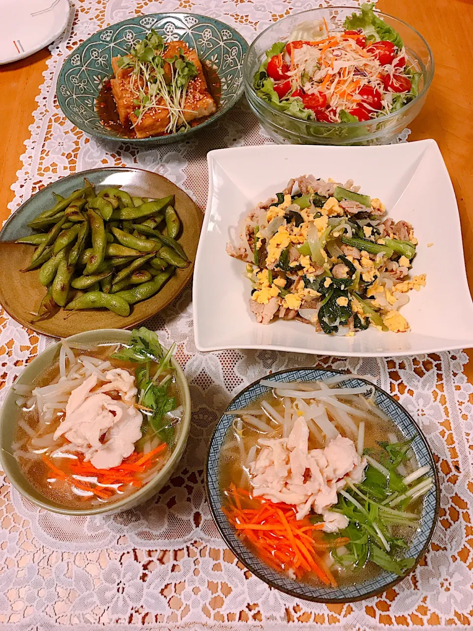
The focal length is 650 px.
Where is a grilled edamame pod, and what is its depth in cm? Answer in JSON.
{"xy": [100, 303], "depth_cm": 62.7}
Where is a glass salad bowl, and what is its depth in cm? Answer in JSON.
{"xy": [342, 129], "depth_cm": 65.7}
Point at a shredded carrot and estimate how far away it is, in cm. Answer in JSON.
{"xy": [279, 534], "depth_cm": 48.9}
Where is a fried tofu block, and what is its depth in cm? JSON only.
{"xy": [161, 113], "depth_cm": 74.0}
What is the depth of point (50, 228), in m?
0.69
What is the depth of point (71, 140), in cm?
82.2
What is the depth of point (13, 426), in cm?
53.0
